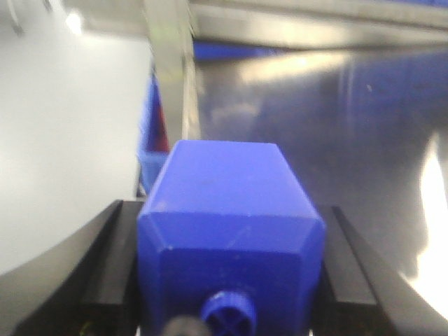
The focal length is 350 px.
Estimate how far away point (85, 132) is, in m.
1.412
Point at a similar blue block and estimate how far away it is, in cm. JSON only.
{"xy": [231, 227], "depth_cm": 7.6}
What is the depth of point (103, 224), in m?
0.096
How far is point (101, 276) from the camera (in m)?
0.082
